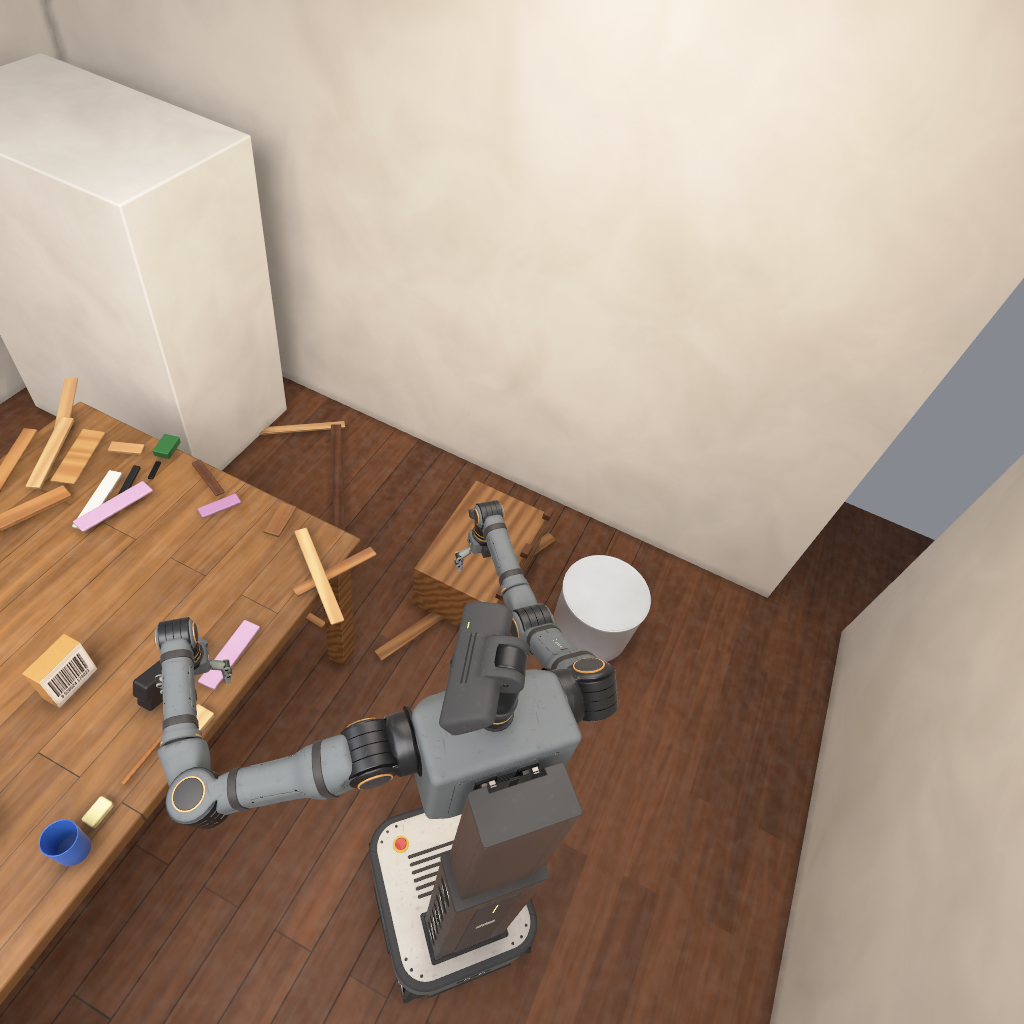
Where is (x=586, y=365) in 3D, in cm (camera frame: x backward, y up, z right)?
(-275.6, 56.2, 28.6)

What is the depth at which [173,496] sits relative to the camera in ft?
7.09

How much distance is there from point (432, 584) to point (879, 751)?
5.304 feet

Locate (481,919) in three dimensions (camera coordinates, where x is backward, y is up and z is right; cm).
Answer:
(-161.6, -91.6, -6.9)

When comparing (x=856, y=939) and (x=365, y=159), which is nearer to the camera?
(x=856, y=939)

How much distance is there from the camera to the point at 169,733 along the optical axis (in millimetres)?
1276

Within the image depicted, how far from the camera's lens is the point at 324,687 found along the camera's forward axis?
2.64 m

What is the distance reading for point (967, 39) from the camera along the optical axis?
1656 mm

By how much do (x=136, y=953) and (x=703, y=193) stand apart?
9.077 feet

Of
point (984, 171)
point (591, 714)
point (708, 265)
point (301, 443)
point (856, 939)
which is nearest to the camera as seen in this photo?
point (591, 714)

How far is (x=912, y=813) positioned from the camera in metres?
1.95

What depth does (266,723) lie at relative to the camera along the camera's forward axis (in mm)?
2530

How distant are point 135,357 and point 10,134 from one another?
0.75 metres

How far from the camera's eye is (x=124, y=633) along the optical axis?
6.147 feet

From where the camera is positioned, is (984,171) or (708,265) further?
(708,265)

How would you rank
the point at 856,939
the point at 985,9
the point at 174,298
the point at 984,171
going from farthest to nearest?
the point at 174,298 → the point at 856,939 → the point at 984,171 → the point at 985,9

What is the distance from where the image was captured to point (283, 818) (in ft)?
7.70

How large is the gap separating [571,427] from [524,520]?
0.44m

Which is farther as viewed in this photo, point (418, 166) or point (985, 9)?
point (418, 166)

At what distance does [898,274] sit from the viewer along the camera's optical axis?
2.06 m

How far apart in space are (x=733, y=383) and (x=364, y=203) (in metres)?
1.51

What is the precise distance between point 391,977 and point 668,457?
2026mm

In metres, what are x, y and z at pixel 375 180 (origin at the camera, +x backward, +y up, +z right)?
(-2.599, 1.199, -0.494)
